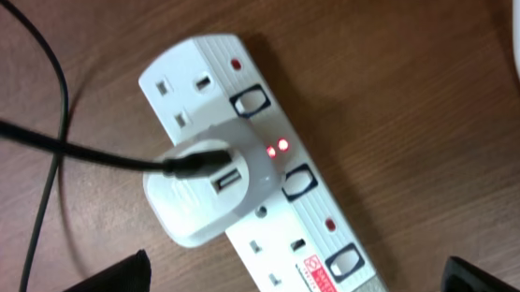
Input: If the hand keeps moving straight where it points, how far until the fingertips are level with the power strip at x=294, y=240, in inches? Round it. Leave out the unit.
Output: 3
